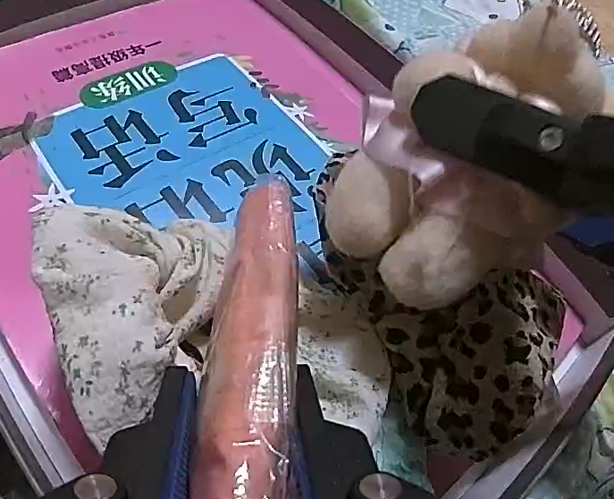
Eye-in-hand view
* **real distance the spot at (x=534, y=401) to the spot at (x=391, y=225):** 6.3cm
* **closer to viewer the spot at (x=399, y=334) vs the bear @ (x=468, y=170):** The bear @ (x=468, y=170)
* **depth to the spot at (x=382, y=353):** 15.5cm
* **leopard-print cloth position in the image:** (x=468, y=359)
* **the floral cloth @ (x=110, y=298) observed depth:** 12.3cm
* **open box (x, y):** (x=68, y=1)
